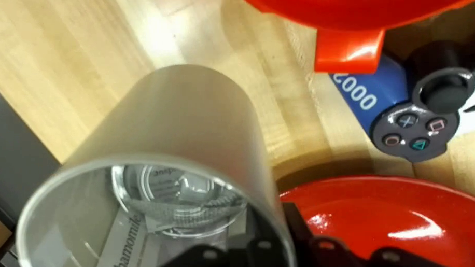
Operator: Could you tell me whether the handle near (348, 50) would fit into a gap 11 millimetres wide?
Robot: no
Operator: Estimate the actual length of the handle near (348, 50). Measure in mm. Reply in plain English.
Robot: At full length, the handle near (348, 50) measures close to 32 millimetres.
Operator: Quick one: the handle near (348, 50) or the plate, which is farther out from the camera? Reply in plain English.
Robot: In this photo, of the plate and the handle near (348, 50), the more distant one is the plate.
